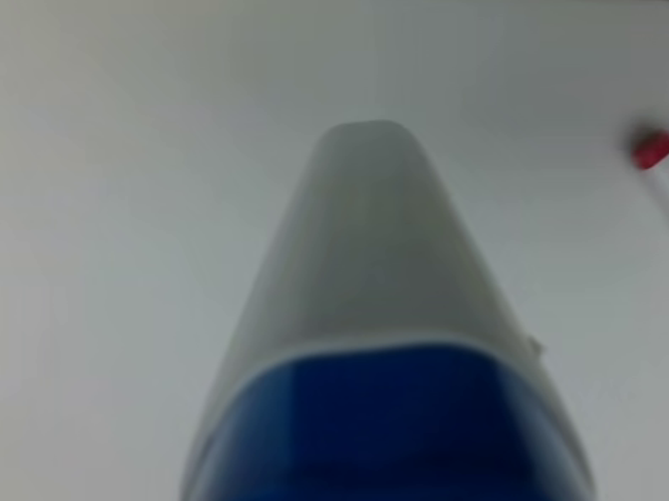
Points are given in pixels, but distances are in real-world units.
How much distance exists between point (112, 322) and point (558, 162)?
0.161 meters

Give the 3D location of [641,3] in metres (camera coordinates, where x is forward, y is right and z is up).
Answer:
(0.269, 0.096, 0.077)

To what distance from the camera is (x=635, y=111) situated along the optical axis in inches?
10.90

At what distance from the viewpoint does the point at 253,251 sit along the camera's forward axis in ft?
0.965

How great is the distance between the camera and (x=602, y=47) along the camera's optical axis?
10.75 inches

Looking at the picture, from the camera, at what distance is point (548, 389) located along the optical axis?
0.980ft

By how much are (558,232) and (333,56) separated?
0.095 m

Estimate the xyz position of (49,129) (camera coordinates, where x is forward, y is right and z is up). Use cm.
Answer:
(28.9, -9.3, 4.0)

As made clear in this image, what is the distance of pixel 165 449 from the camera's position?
31.1 centimetres

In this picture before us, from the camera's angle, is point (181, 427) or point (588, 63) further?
point (181, 427)

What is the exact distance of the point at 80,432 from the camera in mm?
311

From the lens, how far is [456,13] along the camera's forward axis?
0.273m

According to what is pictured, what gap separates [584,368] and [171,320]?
5.69 inches

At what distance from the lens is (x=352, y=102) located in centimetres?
28.2

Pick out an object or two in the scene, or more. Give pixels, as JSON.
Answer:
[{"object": "bottle", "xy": [379, 280]}]

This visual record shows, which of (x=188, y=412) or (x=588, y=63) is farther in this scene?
(x=188, y=412)

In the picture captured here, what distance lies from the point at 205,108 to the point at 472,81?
0.087 metres
